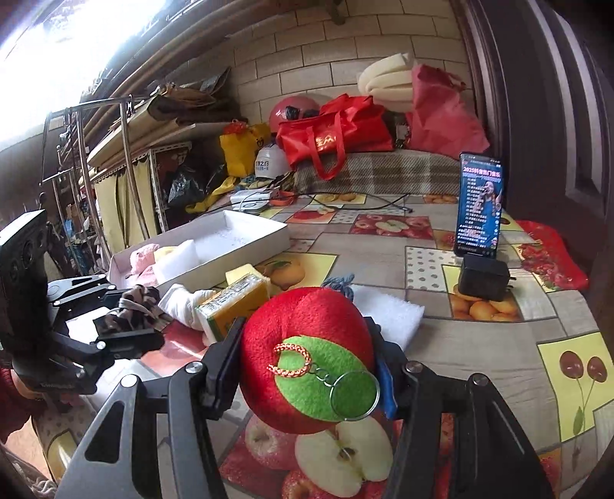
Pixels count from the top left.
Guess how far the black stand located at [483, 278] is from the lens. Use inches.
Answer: 8.7
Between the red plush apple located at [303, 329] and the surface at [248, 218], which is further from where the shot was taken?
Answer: surface at [248, 218]
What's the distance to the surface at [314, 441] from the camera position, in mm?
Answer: 129
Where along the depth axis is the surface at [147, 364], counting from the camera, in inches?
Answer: 7.8
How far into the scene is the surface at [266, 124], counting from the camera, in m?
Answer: 1.077
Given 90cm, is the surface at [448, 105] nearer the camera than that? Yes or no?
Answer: yes
